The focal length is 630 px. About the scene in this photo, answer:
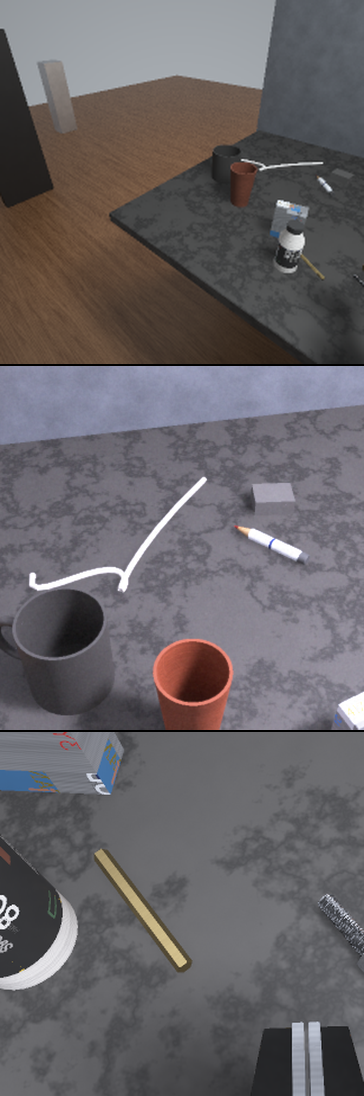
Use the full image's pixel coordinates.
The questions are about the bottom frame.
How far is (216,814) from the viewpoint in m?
0.300

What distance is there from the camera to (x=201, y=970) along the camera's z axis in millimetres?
268

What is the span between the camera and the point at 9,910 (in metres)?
0.247

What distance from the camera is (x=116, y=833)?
0.311 m

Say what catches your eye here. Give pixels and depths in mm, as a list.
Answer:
- bolt (357, 938): 244 mm

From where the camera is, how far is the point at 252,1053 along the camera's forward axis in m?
0.247
